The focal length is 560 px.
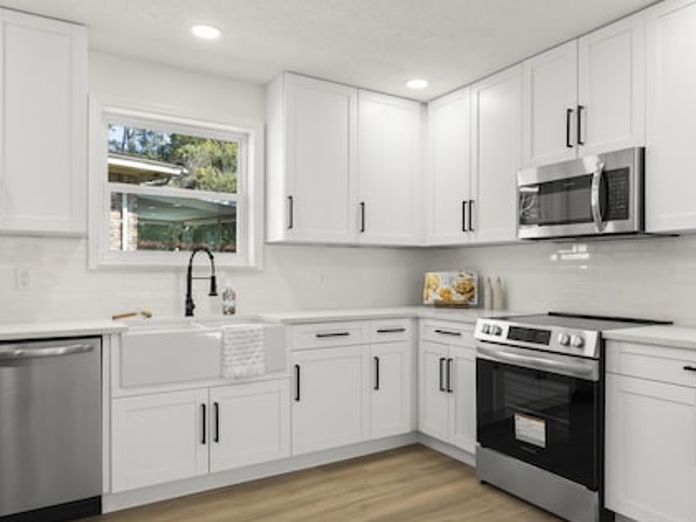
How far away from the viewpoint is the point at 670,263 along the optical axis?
2913 millimetres

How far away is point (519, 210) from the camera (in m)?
3.35

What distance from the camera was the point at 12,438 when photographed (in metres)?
2.56

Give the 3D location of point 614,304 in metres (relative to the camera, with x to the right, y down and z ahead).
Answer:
(1.55, 0.26, 3.19)

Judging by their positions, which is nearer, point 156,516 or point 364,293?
point 156,516

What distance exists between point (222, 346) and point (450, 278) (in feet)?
5.75

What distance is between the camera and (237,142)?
13.1 ft

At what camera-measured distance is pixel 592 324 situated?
110 inches

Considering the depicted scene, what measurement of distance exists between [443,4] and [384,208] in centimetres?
154

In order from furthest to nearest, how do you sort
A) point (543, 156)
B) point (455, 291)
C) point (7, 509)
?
point (455, 291), point (543, 156), point (7, 509)

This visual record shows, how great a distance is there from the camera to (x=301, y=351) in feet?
11.2

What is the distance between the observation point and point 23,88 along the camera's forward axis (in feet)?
9.63

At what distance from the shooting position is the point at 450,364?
353 centimetres

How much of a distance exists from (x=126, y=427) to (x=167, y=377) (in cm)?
31

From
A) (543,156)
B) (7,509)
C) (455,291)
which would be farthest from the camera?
(455,291)

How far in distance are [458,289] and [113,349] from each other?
7.54ft

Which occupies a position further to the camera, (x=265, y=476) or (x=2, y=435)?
(x=265, y=476)

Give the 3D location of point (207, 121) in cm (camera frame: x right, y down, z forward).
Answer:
(-91, -90, 379)

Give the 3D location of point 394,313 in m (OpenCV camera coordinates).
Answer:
(0.32, 0.35, 3.76)

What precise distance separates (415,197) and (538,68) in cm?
125

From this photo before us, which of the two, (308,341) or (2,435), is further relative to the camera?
(308,341)

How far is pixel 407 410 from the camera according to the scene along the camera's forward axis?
149 inches

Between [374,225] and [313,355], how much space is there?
1089mm
